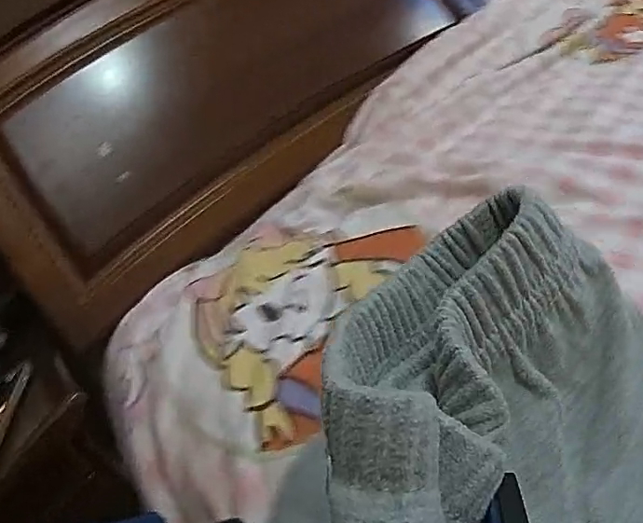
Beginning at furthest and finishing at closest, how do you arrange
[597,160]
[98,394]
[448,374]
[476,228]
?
[98,394]
[597,160]
[476,228]
[448,374]

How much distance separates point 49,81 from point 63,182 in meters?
0.13

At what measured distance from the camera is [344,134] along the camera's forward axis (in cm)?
70.6

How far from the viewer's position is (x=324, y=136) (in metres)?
0.70

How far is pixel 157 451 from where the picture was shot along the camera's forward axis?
0.42m

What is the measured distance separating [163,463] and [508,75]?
558 mm

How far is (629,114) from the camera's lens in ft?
1.60

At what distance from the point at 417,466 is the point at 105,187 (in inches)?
22.96

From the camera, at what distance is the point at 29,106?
587 millimetres

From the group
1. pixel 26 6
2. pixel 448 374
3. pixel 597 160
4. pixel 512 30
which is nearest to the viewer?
pixel 448 374

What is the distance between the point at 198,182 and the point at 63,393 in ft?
0.96

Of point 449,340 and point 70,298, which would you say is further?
point 70,298

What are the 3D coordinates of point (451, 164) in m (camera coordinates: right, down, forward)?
(0.119, -0.093, 0.528)

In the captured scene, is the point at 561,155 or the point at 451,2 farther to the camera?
the point at 451,2

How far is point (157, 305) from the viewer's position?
0.54 m

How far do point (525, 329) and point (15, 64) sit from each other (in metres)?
0.68

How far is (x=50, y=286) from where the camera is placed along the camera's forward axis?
0.56 m

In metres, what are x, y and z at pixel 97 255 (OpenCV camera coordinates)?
(-0.240, -0.012, 0.583)

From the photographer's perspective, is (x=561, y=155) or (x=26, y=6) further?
(x=26, y=6)

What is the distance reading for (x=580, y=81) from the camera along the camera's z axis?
580 millimetres

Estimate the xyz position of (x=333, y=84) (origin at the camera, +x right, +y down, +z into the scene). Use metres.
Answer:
(0.008, -0.228, 0.719)

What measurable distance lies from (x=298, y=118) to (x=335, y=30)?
0.502 ft

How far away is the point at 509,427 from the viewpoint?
0.388 feet
